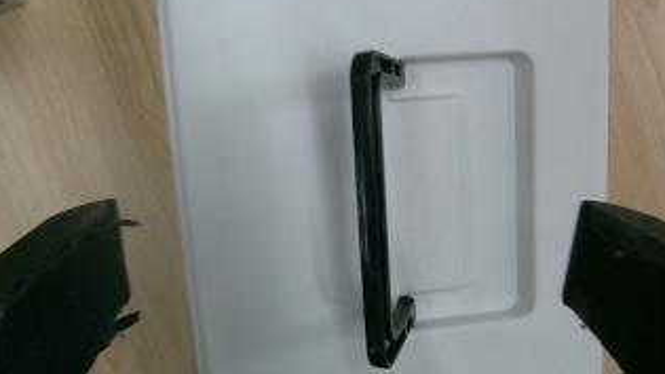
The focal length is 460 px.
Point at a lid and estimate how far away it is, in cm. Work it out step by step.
Pixel: (252, 96)
Endpoints: (178, 190), (606, 190)
Size in pixels = 606 - 178 = 428 px
Real size ≈ 17.3 cm
Depth = focal length · real size / size in pixels = 460 · 17.3 / 428 = 18.6 cm
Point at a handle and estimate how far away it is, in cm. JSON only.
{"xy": [372, 199], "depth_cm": 14.8}
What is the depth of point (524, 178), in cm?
18.6
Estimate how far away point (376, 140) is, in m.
0.147
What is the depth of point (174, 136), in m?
0.175
